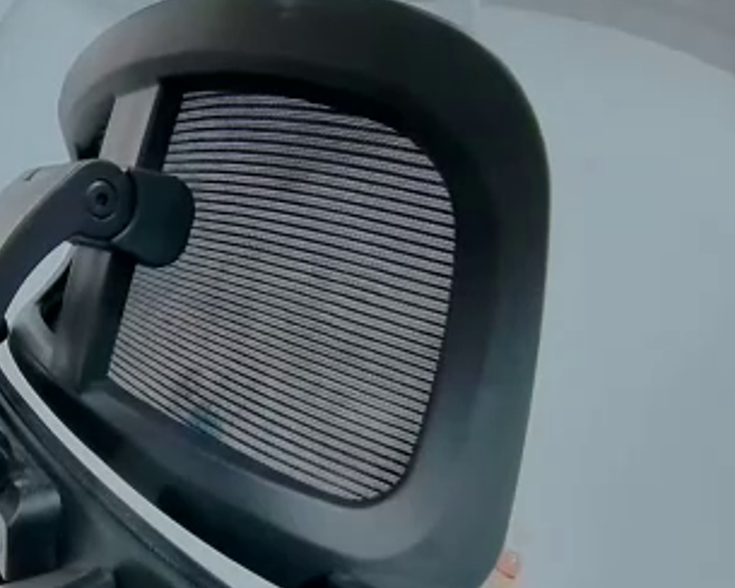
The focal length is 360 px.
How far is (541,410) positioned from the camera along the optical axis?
840 mm

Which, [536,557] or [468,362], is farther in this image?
[536,557]

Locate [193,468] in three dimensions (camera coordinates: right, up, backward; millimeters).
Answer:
(-51, -53, -94)

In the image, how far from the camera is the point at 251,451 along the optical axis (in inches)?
4.12

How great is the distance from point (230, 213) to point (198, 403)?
7.1 centimetres

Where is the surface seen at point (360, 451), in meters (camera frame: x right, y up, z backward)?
(0.000, -0.048, -0.109)

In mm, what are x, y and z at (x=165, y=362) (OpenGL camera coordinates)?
(-69, -22, -112)

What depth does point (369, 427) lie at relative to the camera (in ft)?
0.367

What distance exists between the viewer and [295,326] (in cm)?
11.9

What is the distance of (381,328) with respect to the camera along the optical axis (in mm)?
122

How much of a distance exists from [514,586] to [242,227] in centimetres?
87.5

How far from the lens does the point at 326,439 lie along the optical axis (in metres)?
0.109

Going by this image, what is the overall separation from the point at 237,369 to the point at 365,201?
7.3 cm

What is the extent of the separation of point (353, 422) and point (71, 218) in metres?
0.119

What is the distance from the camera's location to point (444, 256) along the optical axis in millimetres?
130

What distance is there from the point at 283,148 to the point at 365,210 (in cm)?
3.8

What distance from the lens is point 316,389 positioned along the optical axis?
11.4 cm

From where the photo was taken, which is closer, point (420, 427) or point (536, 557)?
point (420, 427)

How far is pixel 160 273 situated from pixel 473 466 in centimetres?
12.7

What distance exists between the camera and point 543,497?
748mm

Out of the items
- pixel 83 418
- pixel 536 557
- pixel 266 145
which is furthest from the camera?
pixel 536 557

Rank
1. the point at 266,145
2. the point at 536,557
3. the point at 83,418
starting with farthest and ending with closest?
the point at 536,557, the point at 266,145, the point at 83,418
